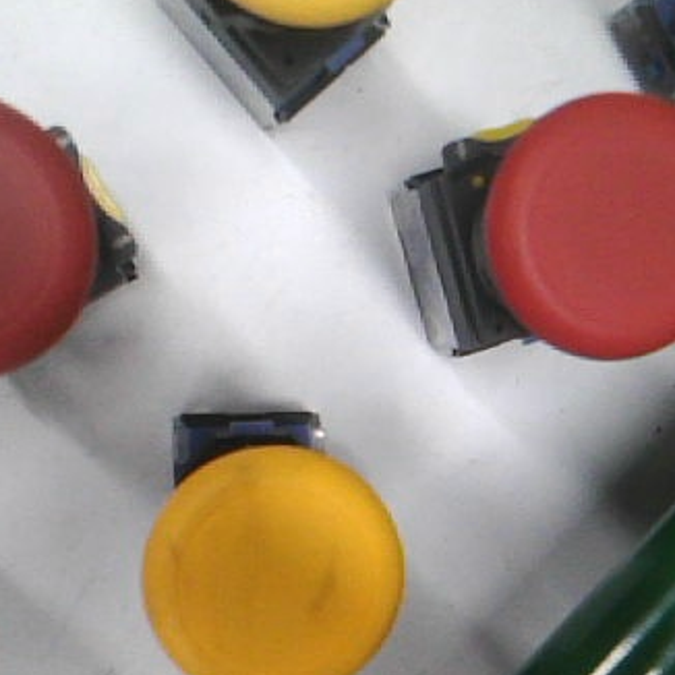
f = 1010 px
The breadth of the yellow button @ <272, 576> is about 38 millimetres.
